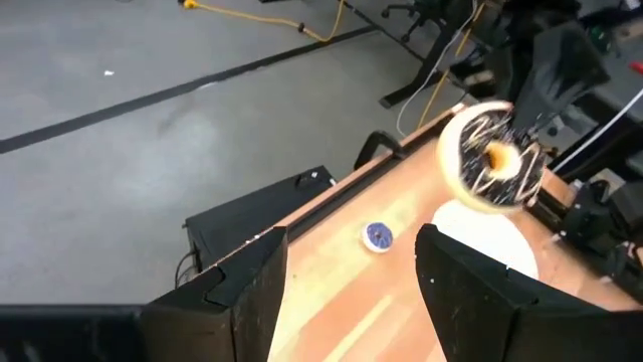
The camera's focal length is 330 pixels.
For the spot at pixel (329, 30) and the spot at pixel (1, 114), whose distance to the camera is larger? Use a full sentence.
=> Of the two, the spot at pixel (329, 30) and the spot at pixel (1, 114), the farther is the spot at pixel (329, 30).
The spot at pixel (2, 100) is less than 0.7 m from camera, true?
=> no
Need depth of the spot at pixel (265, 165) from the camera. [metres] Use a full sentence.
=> The camera depth at the spot at pixel (265, 165) is 1.61 m.
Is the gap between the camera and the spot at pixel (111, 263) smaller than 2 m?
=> yes
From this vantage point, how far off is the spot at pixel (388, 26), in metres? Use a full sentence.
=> From the viewpoint of this photo, the spot at pixel (388, 26) is 2.95 m away.
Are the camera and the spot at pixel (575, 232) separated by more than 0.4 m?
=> yes
